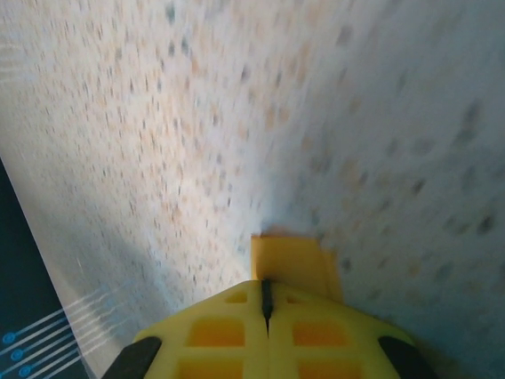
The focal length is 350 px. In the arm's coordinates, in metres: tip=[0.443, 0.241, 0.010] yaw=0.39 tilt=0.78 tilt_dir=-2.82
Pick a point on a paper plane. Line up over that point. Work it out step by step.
Paper plane: at (291, 264)
Going straight down, the gripper lands at: (274, 294)
Offset right in the image ≈ 0.006 m
Offset up in the image ≈ 0.014 m
Image right, in the arm's axes = (cos(yaw), sin(yaw)) = (cos(0.39), sin(0.39)) = (0.925, 0.380)
Image up, in the arm's axes = (-sin(yaw), cos(yaw)) = (-0.380, 0.925)
Move = offset right × image right + offset up × image up = 0.006 × (0.925, 0.380) + 0.014 × (-0.380, 0.925) = (0.000, 0.015) m
Goal = tip + move = (0.443, 0.241) + (0.000, 0.015) = (0.443, 0.256) m
Length of the move = √(0.000² + 0.015²) = 0.015 m
Lined up to begin with (within 0.02 m)? 0.015 < 0.02, so yes
